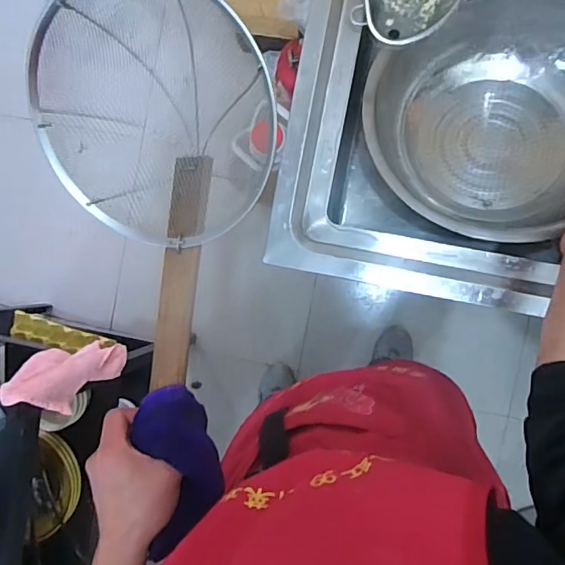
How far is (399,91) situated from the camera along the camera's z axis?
74.5 centimetres

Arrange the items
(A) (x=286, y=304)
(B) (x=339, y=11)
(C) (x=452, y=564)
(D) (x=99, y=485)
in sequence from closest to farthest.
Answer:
(C) (x=452, y=564)
(D) (x=99, y=485)
(B) (x=339, y=11)
(A) (x=286, y=304)

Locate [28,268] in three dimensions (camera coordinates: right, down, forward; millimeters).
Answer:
(-766, -42, 1481)

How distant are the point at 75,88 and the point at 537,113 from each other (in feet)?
2.14

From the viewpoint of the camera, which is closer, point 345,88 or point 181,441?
point 181,441

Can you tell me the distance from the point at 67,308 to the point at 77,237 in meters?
0.21

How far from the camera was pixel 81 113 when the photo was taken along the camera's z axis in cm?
51.0

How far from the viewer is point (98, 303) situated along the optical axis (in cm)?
143.8

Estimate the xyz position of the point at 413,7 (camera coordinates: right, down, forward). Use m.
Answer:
(0.185, -0.387, 0.697)

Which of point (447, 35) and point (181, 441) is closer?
point (181, 441)

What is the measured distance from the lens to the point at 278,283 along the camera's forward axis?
135.0 cm

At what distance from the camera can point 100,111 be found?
516 millimetres

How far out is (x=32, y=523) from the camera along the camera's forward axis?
0.88 meters

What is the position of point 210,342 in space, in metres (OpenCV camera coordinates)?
(-0.201, 0.169, 1.385)

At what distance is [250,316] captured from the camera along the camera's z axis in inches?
53.83

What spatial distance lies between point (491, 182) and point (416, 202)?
0.404 ft

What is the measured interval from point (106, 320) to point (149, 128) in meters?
1.01

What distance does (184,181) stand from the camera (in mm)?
530

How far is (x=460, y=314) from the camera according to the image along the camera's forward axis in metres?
1.24

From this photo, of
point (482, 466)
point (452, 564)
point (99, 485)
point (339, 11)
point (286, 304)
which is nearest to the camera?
point (452, 564)

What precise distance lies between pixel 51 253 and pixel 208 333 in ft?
1.80

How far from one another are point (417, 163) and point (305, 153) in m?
0.21

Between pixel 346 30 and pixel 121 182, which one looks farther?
pixel 346 30
